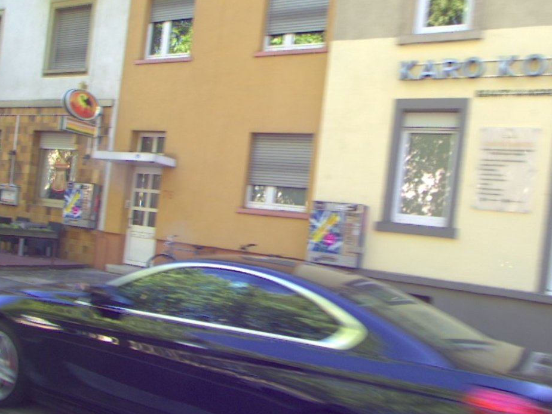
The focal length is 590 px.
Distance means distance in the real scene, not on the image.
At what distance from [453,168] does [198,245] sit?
18.3 ft

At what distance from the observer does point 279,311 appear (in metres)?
5.05

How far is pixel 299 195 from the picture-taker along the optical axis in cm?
1179

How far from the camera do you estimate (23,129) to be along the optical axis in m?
15.5

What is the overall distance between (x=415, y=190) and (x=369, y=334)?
7.00 metres

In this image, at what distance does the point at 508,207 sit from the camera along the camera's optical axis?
8.94 m

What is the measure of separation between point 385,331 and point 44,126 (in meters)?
13.9

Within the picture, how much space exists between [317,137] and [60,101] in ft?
24.0

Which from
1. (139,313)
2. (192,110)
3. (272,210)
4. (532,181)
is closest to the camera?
(139,313)

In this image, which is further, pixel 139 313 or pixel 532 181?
pixel 532 181

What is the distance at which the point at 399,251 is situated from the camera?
31.6 ft

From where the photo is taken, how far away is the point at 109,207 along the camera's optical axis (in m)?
13.8

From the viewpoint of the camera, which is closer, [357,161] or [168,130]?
[357,161]

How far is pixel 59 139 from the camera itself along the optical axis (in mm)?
15210

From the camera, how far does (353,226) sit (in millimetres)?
9723

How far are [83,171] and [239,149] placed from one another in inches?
175

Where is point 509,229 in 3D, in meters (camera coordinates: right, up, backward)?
(3.44, -0.34, -8.91)

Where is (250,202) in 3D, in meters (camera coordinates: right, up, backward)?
(-0.53, 0.08, -12.20)

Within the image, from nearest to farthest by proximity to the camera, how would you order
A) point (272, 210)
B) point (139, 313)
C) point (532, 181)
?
point (139, 313) → point (532, 181) → point (272, 210)

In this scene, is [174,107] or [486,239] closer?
[486,239]

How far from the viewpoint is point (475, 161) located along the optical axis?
364 inches

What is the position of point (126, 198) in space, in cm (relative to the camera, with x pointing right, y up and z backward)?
(-351, 19, -1369)

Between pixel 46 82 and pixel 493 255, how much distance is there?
39.0ft
